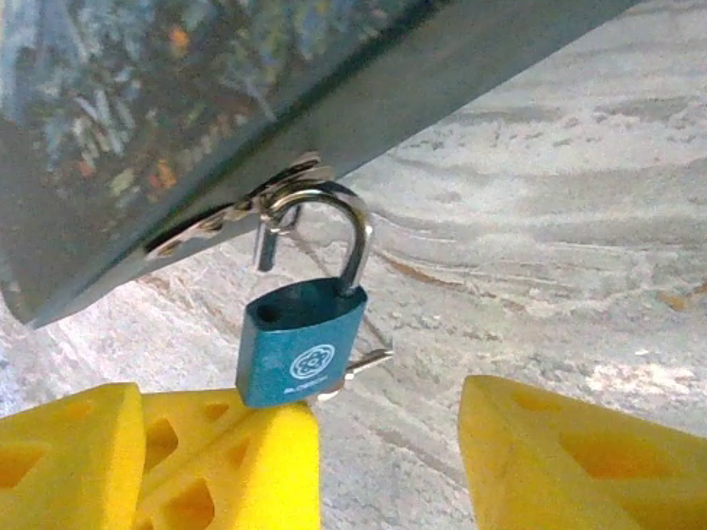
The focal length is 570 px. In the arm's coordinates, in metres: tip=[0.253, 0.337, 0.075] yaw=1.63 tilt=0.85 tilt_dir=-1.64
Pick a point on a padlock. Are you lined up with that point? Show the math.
Padlock: pixel (302, 325)
Spot straight below the gripper: (488, 289)
Offset right in the image ~ -0.011 m
Offset up in the image ~ 0.007 m, after correcting for the viewing angle (in raw pixels, the point is below the landing spot)
Image right, in the arm's axes = (cos(yaw), sin(yaw)) = (cos(1.63), sin(1.63)) = (-0.059, 0.998)
Image up, in the arm's axes = (-sin(yaw), cos(yaw)) = (-0.998, -0.059)
Move = offset right * image right + offset up * image up = -0.011 * (-0.059, 0.998) + 0.007 * (-0.998, -0.059) = (-0.006, -0.011) m
Goal = tip + move = (0.253, 0.337) + (-0.006, -0.011) = (0.247, 0.326) m
Length of the move = sqrt((-0.006)**2 + (-0.011)**2) = 0.013 m
Lined up (within 0.02 m)? 0.013 < 0.02, so yes
